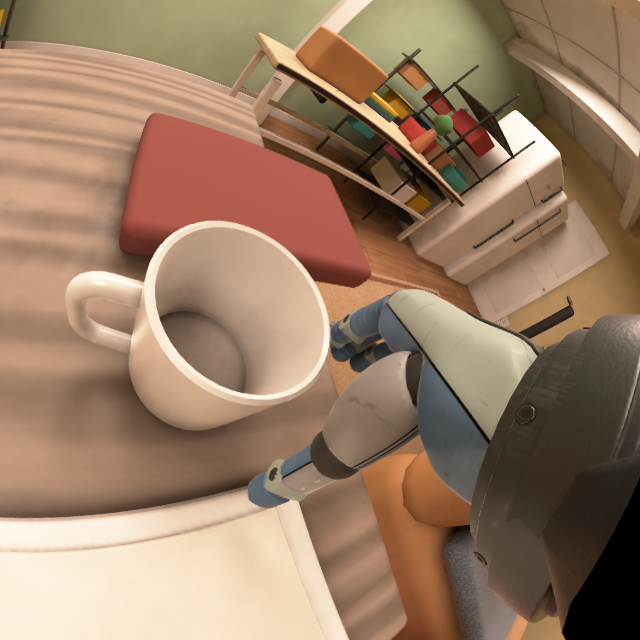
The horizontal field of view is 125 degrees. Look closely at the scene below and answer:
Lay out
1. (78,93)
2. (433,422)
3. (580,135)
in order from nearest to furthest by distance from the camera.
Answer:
(433,422), (78,93), (580,135)

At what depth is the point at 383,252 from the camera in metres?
2.367

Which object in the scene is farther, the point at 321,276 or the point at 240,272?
the point at 321,276

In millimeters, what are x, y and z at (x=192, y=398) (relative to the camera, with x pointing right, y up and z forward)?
(-49, -30, 102)

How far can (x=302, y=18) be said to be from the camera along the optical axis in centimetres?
148.3

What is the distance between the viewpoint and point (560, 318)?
90.61 inches

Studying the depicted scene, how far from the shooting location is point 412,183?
240.9 cm

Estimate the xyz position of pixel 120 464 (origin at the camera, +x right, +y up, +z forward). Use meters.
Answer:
(-0.111, -0.080, 0.123)

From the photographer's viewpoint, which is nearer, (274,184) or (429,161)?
(274,184)

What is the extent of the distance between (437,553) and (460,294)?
340.2 centimetres

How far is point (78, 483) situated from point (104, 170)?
248 mm

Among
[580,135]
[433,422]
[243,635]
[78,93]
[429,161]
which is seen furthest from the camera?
[580,135]

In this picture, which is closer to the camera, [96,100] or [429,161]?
[96,100]

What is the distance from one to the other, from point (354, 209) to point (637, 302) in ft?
11.733

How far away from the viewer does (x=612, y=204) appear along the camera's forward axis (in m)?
2.164

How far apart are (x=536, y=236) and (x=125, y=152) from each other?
3918 mm

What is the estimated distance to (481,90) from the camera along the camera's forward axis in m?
2.373

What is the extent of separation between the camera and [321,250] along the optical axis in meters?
0.278

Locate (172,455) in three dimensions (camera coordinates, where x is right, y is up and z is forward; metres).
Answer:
(-0.087, -0.080, 0.146)

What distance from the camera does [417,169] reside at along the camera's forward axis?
219.4 centimetres

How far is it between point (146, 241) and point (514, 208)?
3.225m

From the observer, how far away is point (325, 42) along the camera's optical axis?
1020 millimetres

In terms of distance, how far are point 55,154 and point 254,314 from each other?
247 millimetres
